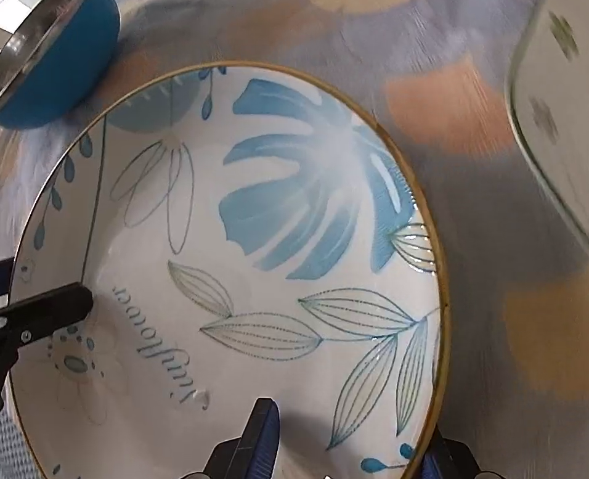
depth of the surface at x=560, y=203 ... 11.3cm.
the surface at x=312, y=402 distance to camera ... 11.7cm.
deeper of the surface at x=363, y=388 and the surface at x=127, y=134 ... The surface at x=127, y=134.
